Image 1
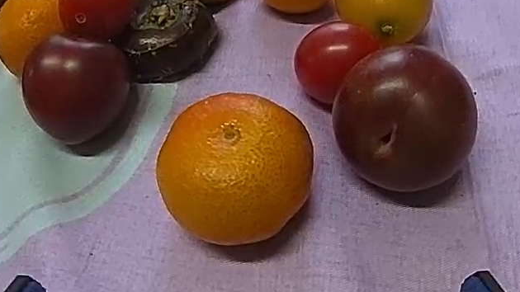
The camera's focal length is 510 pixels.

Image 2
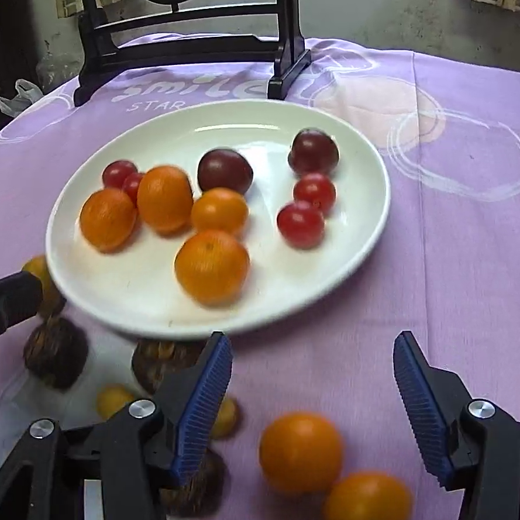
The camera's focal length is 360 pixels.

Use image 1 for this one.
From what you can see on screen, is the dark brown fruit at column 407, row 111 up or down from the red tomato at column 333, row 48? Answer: down
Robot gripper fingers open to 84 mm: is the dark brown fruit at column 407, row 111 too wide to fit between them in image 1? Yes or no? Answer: no
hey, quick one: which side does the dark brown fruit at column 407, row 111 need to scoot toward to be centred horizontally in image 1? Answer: left
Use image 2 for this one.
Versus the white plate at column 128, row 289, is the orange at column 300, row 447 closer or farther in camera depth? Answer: closer
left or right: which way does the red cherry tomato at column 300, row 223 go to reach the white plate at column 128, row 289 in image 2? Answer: left
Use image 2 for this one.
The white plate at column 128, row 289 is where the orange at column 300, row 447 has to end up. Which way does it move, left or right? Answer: left
